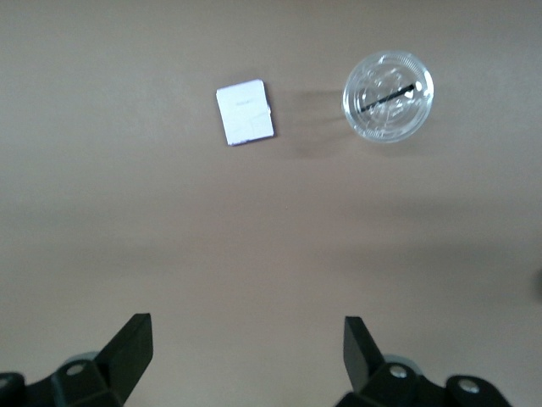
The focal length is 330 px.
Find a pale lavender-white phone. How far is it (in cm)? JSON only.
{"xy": [245, 112], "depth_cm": 50.7}
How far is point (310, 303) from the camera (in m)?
0.57
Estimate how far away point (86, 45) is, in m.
0.52
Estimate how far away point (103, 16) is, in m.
0.50
